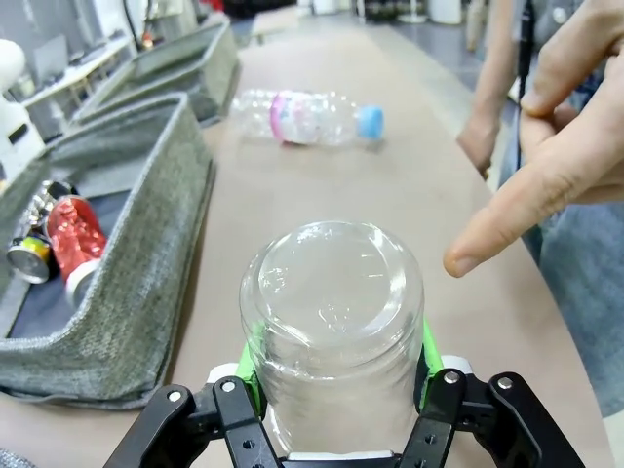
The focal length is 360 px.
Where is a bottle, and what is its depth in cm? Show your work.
Position in the image: (297, 117)
Endpoints: (305, 145), (307, 93)
Size in pixels = √((307 - 305)² + (145 - 93)²) = 52 px
Actual size ≈ 5.3 cm
Depth = focal length · actual size / size in pixels = 360 · 5.3 / 52 = 36.7 cm
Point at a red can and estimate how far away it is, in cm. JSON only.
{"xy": [74, 231], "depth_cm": 23.4}
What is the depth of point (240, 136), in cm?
40.9
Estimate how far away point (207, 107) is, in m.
0.434
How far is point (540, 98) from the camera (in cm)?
12.8
